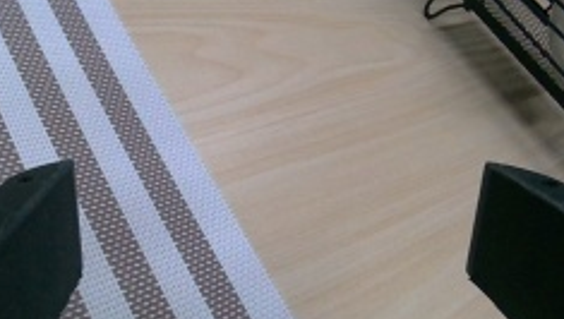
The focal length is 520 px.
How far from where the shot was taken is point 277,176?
8.06 inches

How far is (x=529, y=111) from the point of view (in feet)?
1.163

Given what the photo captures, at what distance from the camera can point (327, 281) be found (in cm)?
18.8

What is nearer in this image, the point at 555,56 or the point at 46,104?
the point at 46,104

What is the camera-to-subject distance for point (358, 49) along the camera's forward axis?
0.292 metres

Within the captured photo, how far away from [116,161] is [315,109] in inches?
4.05

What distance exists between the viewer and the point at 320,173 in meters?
0.218

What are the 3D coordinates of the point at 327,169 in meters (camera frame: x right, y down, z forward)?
(0.019, 0.004, 0.222)

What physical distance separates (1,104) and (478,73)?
0.956 ft

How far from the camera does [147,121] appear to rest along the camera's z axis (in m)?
0.186

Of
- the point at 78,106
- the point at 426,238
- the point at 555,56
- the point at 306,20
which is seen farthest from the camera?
the point at 555,56

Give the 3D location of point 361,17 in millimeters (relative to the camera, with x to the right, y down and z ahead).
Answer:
(46, -84, 315)

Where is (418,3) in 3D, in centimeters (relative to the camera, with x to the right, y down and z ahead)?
(9.3, -10.8, 36.9)

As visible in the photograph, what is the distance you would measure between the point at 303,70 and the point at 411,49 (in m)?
0.100

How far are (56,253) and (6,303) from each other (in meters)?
0.018

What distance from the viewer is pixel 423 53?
0.327m

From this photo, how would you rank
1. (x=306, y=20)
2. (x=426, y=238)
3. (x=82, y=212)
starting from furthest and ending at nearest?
(x=306, y=20)
(x=426, y=238)
(x=82, y=212)

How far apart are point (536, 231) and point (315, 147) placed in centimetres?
14.2

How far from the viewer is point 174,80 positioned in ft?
0.674

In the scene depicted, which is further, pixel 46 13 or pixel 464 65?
pixel 464 65

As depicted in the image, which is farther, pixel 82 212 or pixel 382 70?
pixel 382 70

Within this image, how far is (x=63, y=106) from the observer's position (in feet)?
0.560

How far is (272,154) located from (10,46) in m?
0.105
